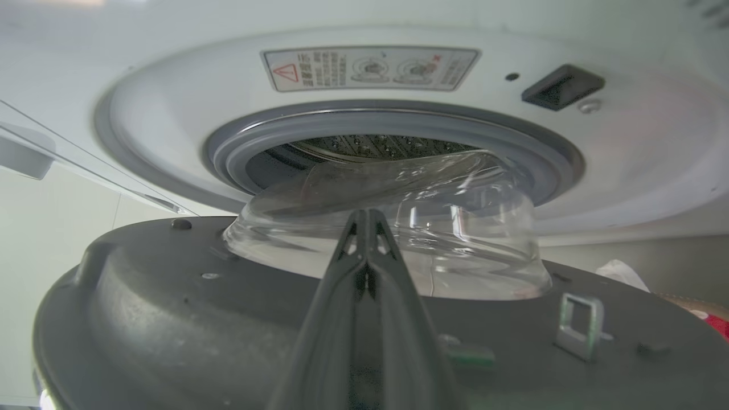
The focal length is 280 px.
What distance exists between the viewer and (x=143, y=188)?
1.002 feet

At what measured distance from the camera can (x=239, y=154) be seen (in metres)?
0.206

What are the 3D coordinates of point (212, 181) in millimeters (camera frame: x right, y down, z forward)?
(-154, -22, 291)

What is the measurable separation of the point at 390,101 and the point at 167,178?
25.2cm

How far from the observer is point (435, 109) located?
150mm

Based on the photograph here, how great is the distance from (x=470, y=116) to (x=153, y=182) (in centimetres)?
29.8

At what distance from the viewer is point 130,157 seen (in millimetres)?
220

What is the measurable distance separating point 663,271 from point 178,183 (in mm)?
657

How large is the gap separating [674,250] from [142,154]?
0.657 metres

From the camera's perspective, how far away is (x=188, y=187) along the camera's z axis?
1.032 feet

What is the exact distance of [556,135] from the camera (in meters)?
0.161

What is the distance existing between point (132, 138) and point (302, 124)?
0.407 feet

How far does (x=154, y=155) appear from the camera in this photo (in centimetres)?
22.6

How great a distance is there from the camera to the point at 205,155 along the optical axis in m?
0.225

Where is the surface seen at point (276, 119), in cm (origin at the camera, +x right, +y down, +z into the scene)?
(-5.0, -4.9, 16.6)

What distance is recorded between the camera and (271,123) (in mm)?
171

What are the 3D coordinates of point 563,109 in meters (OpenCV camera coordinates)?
(0.097, -0.045, 0.134)
